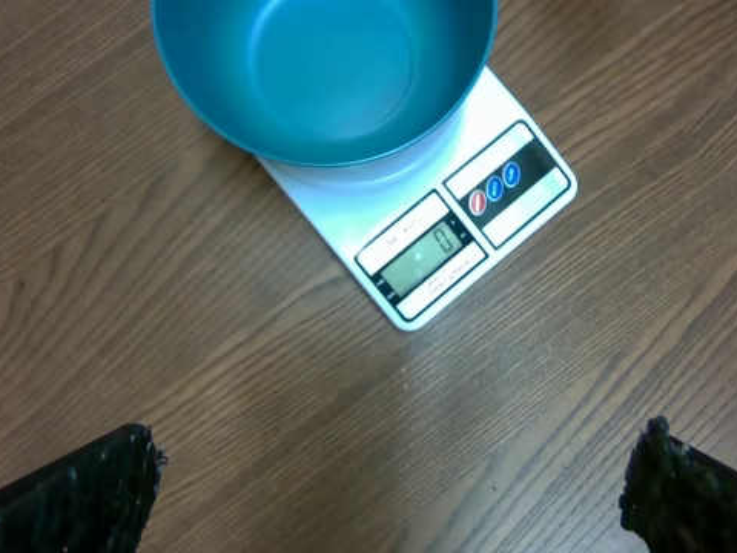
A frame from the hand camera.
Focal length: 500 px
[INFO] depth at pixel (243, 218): 13.3 inches.
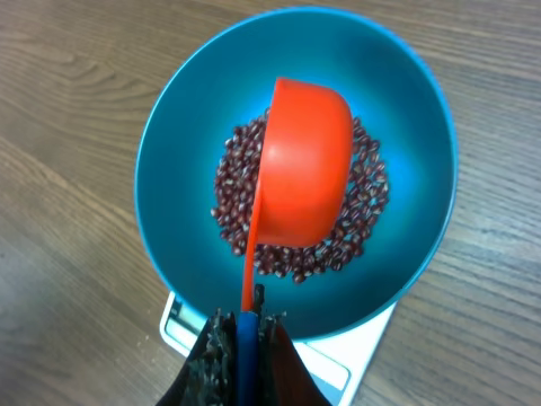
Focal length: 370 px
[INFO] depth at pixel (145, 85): 13.7 inches.
